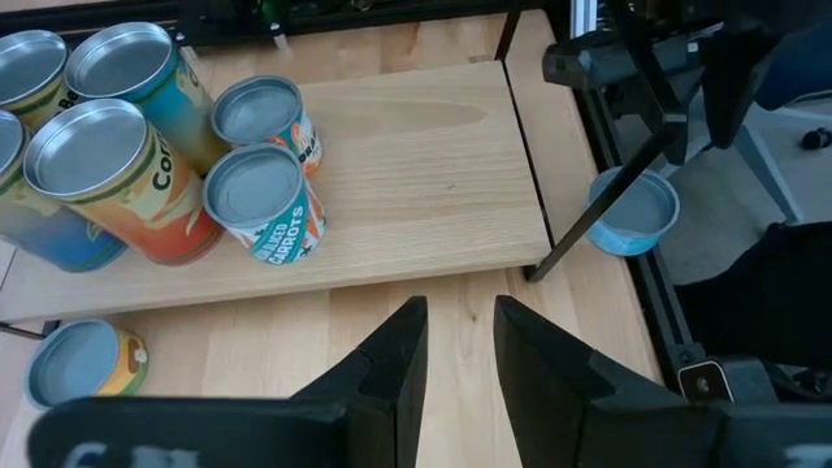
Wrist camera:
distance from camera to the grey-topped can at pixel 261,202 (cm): 26.7
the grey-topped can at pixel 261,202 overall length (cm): 8.4
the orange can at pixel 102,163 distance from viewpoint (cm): 23.1
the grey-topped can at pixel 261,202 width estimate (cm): 5.8
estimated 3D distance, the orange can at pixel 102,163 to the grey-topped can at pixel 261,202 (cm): 8.6
